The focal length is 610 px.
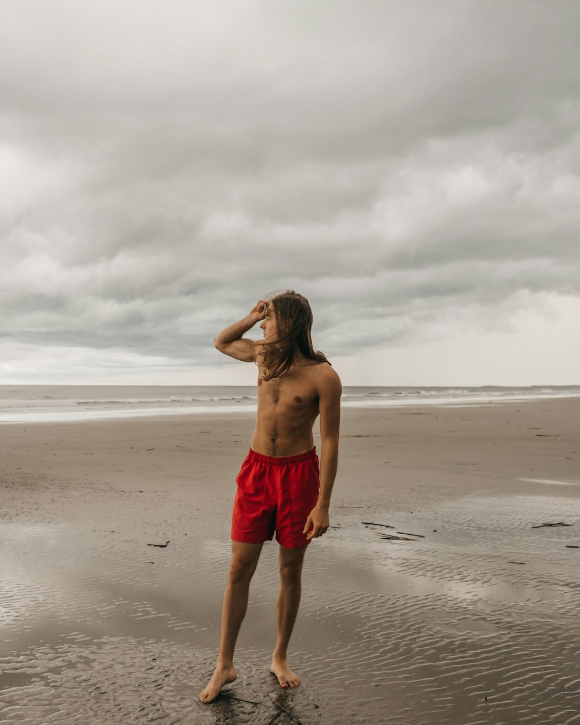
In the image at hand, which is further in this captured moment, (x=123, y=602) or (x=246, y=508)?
(x=123, y=602)

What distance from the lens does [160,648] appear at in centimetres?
330

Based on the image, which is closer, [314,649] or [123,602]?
[314,649]

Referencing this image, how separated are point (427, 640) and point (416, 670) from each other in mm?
365

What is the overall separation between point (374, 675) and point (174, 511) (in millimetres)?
3980

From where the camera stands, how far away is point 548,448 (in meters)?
12.5

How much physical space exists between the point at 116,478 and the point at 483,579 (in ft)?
19.0

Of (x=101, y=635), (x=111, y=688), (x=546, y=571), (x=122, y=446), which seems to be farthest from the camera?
(x=122, y=446)

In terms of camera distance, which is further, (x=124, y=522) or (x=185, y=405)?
(x=185, y=405)

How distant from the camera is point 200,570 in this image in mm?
4645

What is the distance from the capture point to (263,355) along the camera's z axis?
3.26 meters

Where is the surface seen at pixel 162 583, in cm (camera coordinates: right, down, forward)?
(-90, 156, 433)

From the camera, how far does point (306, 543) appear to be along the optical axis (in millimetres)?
3133

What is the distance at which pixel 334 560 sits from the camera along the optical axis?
491 centimetres

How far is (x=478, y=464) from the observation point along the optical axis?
10242 millimetres

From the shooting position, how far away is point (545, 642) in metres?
3.37

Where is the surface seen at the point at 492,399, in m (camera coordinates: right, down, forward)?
(13.43, 2.48, 40.62)

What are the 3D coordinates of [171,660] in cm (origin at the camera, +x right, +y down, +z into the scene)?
(-61, 154, 316)

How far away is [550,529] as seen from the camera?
5867 millimetres

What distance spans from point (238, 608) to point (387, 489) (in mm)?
5205

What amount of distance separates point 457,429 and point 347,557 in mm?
12757

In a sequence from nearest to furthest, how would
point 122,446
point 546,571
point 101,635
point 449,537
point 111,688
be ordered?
point 111,688 → point 101,635 → point 546,571 → point 449,537 → point 122,446

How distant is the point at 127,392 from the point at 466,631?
244ft
